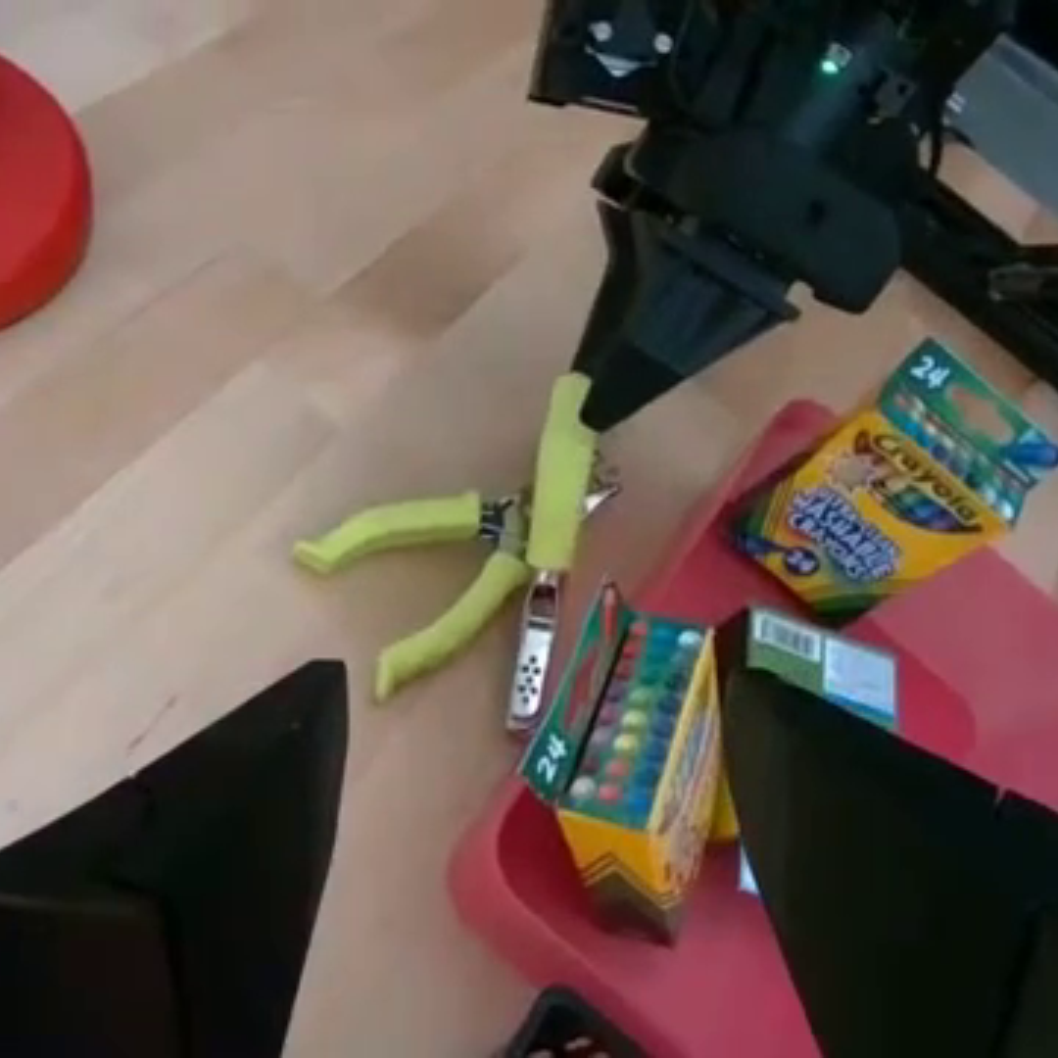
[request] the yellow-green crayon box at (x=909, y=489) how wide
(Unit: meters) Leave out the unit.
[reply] 0.071
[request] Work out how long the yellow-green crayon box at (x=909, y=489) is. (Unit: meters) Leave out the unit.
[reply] 0.115
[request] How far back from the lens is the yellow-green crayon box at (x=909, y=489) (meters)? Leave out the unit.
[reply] 0.374
